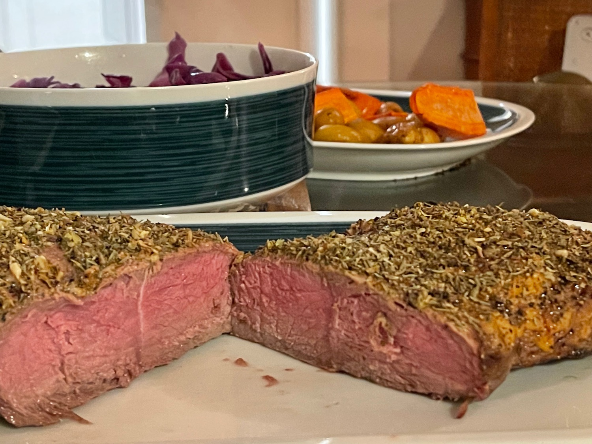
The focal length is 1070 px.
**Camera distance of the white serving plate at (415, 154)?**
Approx. 78.3 cm

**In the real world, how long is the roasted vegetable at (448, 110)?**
Approx. 6.4 cm

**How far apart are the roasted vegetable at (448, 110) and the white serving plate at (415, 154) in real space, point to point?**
Approx. 7.8 cm

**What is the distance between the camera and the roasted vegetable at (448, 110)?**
Approx. 84.2 cm

